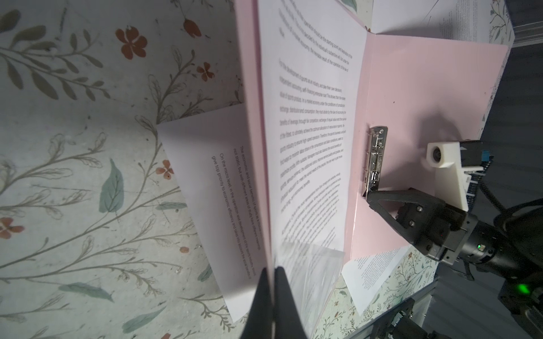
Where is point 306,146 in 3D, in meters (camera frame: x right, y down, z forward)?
(0.026, -0.016, 0.144)

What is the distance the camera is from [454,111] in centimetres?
26.6

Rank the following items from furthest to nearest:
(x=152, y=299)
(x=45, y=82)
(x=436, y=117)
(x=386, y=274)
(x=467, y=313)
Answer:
(x=467, y=313), (x=386, y=274), (x=436, y=117), (x=152, y=299), (x=45, y=82)

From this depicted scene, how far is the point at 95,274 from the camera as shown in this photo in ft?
0.448

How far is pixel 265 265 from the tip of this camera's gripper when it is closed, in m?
0.138

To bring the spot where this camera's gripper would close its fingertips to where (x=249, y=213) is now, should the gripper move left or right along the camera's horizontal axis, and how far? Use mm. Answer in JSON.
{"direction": "left", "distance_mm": 22}

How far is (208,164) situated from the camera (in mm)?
161

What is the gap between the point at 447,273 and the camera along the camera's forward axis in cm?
65.1

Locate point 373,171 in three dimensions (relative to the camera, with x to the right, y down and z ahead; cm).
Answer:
(14.0, 0.2, 26.2)

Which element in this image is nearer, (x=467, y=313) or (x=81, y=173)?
(x=81, y=173)

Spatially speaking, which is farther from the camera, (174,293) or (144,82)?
(174,293)

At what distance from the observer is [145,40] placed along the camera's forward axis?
0.122 meters

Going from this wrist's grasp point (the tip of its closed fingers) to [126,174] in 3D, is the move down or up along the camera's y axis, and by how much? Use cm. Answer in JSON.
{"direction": "up", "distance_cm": 4.8}

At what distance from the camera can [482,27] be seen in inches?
15.33

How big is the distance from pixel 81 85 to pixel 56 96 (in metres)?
0.013

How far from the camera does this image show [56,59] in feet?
0.344

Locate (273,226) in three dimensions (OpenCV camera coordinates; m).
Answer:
(0.001, 0.026, 0.093)

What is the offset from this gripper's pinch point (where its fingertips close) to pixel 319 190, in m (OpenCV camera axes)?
(0.046, -0.032, 0.087)

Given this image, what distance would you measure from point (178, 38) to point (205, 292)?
205mm

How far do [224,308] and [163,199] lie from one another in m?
0.134

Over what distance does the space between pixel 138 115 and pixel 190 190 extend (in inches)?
2.48

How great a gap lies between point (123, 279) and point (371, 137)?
289 mm

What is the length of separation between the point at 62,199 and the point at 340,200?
0.251m

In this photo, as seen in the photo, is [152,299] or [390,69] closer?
[152,299]

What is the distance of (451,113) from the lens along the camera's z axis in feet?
0.872

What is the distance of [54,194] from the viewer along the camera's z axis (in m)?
0.116

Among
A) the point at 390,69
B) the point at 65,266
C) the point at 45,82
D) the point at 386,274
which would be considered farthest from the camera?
the point at 386,274
